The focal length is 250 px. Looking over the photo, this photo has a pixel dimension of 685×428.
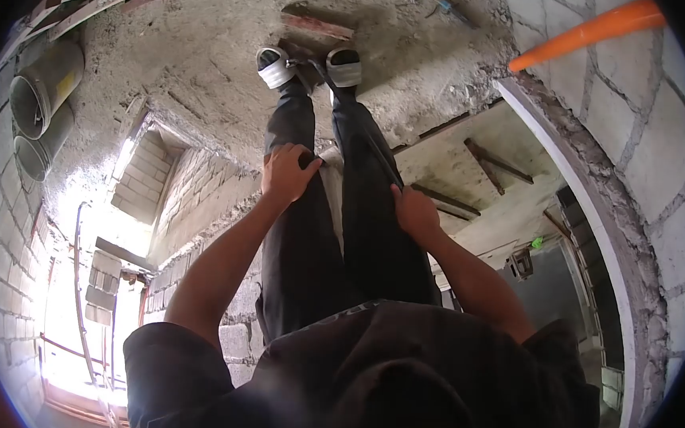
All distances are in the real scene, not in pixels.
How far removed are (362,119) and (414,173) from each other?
0.751m

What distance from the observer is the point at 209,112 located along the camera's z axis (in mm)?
828

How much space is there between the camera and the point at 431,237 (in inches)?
17.32

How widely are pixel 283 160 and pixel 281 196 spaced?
71 mm

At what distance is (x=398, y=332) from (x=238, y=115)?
97.9cm

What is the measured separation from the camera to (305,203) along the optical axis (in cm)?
48.3

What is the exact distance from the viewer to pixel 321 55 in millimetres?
707

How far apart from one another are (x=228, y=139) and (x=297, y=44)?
1.679 feet

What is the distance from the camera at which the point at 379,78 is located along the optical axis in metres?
0.825

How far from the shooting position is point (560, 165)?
0.577m

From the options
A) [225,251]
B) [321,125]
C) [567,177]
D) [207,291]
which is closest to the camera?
[207,291]

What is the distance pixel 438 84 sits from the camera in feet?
2.777

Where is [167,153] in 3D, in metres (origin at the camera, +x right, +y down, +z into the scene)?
(-3.220, -1.097, 3.553)

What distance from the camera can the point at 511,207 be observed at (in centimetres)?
191.1

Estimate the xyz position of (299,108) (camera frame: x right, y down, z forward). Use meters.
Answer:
(-0.126, -0.309, 0.664)

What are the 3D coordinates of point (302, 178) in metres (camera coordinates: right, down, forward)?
(-0.077, -0.069, 0.464)

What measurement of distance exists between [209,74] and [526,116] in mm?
1212

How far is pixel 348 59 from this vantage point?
695 millimetres

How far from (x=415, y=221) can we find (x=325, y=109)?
26.00 inches

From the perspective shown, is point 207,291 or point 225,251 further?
point 225,251

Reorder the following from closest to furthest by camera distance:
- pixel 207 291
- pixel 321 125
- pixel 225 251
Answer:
pixel 207 291 → pixel 225 251 → pixel 321 125
